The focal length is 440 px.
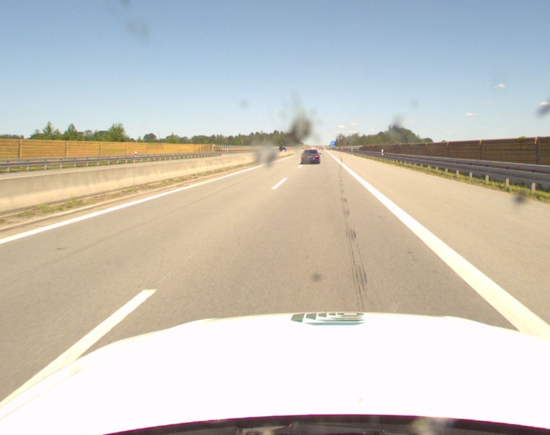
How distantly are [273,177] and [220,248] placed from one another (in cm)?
1652

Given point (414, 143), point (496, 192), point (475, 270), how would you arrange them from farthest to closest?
1. point (414, 143)
2. point (496, 192)
3. point (475, 270)

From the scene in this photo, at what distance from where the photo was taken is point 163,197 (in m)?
14.8

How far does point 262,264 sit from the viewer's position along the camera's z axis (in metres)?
6.10

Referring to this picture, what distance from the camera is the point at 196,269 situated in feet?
19.4

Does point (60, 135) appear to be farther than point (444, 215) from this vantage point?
Yes

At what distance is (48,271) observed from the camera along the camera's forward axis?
20.0 feet

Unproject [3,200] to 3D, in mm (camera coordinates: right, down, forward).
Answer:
(-6191, -459, 11059)

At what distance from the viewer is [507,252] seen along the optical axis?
6.15 meters

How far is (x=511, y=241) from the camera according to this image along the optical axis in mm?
6885

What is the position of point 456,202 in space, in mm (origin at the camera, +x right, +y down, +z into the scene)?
(4975, -396, 11738)

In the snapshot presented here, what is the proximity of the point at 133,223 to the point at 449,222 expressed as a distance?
21.1 feet

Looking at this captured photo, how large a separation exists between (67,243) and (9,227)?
8.69 feet

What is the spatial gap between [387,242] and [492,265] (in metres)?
1.81

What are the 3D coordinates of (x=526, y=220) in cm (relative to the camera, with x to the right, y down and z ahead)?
(513, 7, 867)

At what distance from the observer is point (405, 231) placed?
7901 millimetres

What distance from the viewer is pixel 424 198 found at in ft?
41.8

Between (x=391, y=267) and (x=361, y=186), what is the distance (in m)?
11.7

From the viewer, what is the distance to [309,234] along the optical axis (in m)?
7.90

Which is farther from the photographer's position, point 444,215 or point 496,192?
point 496,192

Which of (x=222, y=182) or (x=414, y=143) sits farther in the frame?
(x=414, y=143)

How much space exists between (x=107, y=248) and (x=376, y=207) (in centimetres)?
643

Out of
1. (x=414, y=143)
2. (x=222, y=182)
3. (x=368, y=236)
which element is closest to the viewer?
(x=368, y=236)
